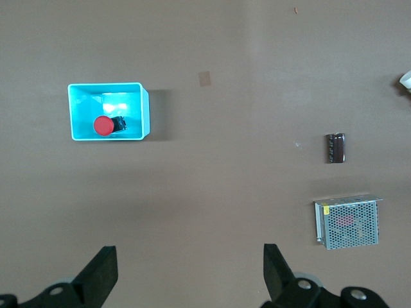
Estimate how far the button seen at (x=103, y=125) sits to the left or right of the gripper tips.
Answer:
Left by 19 centimeters.
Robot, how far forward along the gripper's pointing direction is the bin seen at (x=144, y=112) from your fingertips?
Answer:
33 centimeters.
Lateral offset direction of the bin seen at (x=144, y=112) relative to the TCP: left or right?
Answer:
Left.
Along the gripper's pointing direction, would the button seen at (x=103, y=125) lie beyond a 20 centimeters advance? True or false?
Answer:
True.
